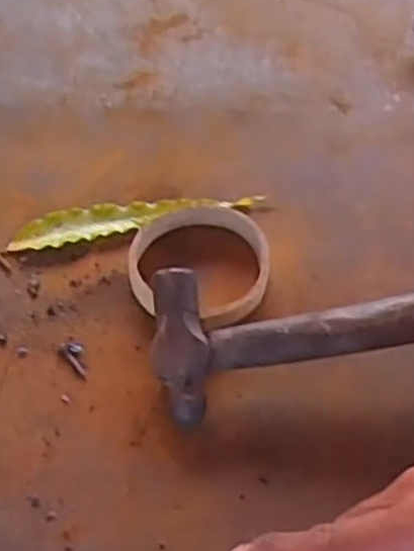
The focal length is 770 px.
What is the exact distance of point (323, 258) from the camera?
1.712 feet

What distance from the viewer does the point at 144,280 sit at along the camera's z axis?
1.586ft

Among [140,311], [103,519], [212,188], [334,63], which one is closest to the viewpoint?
[103,519]

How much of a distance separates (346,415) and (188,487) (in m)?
0.101

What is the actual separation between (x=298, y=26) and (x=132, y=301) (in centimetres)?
30.6

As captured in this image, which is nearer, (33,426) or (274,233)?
(33,426)

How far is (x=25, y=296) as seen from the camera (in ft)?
1.598

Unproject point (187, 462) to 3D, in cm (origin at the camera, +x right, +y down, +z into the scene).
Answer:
(-1.1, 10.4, 43.6)

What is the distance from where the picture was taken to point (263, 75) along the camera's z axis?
60.9 cm

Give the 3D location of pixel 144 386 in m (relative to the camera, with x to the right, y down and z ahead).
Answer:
(-0.037, 0.066, 0.460)

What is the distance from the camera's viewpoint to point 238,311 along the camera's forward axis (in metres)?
0.478

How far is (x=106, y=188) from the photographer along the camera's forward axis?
538mm

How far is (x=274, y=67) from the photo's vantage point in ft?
2.018

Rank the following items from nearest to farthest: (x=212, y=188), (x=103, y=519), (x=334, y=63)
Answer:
1. (x=103, y=519)
2. (x=212, y=188)
3. (x=334, y=63)

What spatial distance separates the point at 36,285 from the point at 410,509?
0.271 metres

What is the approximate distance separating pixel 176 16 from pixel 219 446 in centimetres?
38.1

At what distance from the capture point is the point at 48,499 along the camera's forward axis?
0.419 meters

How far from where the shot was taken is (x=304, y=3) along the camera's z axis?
0.676 metres

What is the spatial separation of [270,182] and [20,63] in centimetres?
21.7

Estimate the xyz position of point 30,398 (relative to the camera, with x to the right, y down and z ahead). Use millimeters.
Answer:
(-103, 72, 451)

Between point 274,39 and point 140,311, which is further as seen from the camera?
point 274,39

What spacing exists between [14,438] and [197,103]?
28.6 centimetres

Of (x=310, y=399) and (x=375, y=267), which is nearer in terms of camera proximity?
(x=310, y=399)
